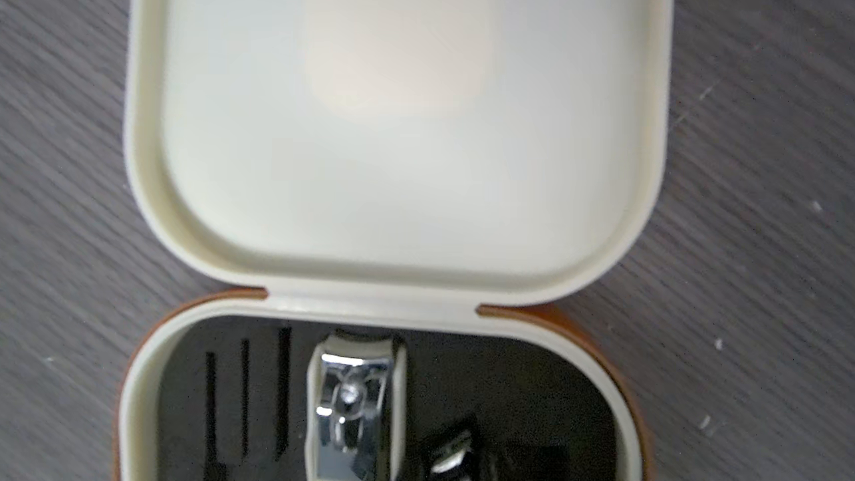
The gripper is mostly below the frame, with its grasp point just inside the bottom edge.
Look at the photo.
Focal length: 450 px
L/R offset from the gripper to the larger clipper at [346, 441]:
2.6 centimetres to the left
depth at the larger clipper at [346, 441]:
9.1 centimetres
